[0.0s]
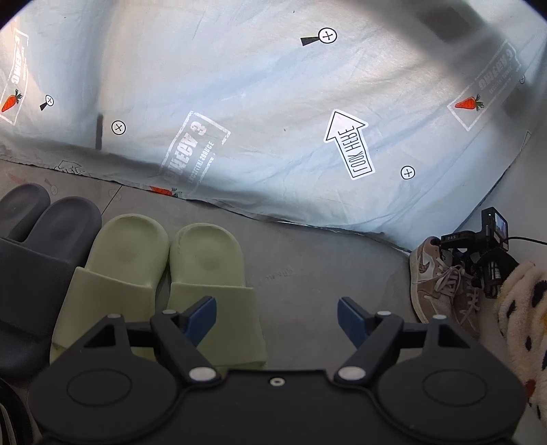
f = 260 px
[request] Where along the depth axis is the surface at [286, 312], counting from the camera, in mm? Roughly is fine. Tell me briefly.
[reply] Estimated at 339 mm.
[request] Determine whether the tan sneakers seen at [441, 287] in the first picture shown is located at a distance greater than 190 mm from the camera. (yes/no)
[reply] Yes
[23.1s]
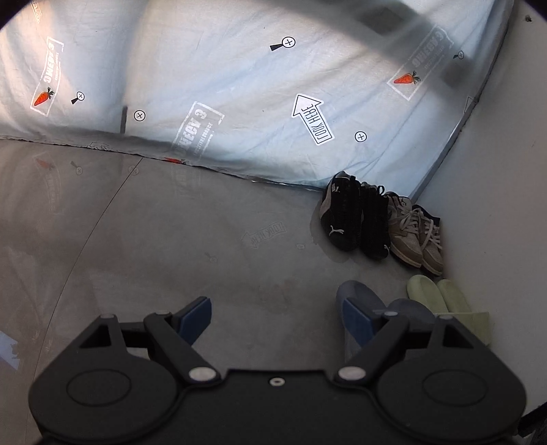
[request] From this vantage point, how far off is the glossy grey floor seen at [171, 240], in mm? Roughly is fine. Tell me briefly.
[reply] It's 368 mm away.
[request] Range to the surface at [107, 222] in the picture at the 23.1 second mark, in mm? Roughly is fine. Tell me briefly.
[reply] It's roughly 338 mm from the lens.
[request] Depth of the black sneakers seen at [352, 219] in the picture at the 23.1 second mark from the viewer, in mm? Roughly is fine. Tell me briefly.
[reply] Roughly 532 mm.
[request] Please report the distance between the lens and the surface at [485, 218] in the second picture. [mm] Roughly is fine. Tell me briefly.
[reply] Somewhere near 499 mm.
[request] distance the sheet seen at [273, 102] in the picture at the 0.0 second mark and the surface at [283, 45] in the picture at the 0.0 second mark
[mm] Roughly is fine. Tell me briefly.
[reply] That's roughly 94 mm.
